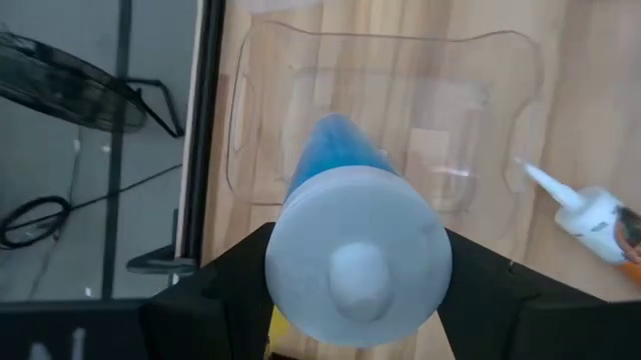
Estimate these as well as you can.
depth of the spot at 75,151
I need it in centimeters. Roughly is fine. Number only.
159
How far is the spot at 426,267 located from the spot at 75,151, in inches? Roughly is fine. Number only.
78
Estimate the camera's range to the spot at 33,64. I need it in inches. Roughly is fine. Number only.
40
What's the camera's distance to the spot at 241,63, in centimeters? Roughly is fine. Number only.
41
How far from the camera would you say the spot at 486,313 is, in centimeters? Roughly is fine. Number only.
7
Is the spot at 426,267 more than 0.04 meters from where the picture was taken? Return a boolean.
True
